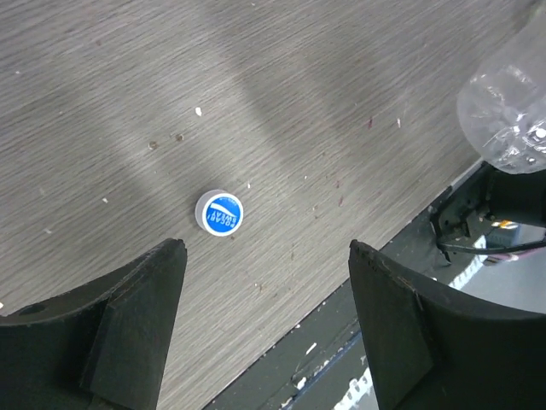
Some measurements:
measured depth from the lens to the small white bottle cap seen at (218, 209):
221 mm
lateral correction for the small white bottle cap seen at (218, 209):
left
